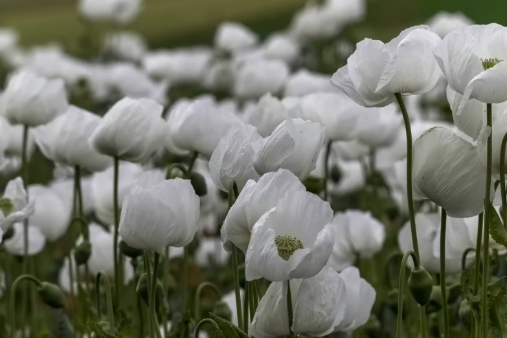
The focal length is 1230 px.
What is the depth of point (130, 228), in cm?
98.1
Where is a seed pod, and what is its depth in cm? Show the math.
Pixel: (420, 285)
Edges: (417, 266), (423, 305)
Size in pixels = √((423 − 417)² + (305 − 266)²) = 39 px
Actual size ≈ 3.0 cm
Distance = focal length × actual size / size in pixels = 1230 × 3.0 / 39 = 94.6 cm
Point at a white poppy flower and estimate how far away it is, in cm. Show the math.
Pixel: (390, 67)
Edges: (340, 88), (439, 40)
Size in pixels = √((439 − 340)² + (88 − 40)²) = 110 px
Actual size ≈ 8.7 cm
Distance = focal length × actual size / size in pixels = 1230 × 8.7 / 110 = 97.3 cm
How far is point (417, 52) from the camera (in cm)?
95.7
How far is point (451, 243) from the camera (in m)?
1.145
